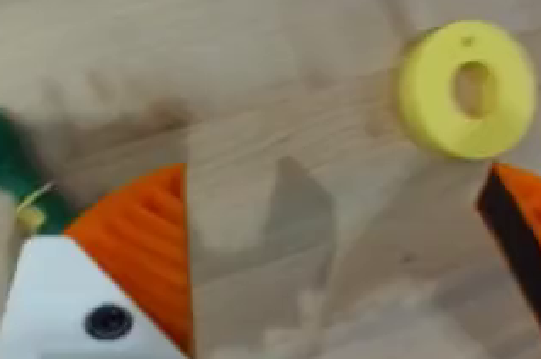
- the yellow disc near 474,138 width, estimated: 95 mm.
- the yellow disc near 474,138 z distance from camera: 404 mm.
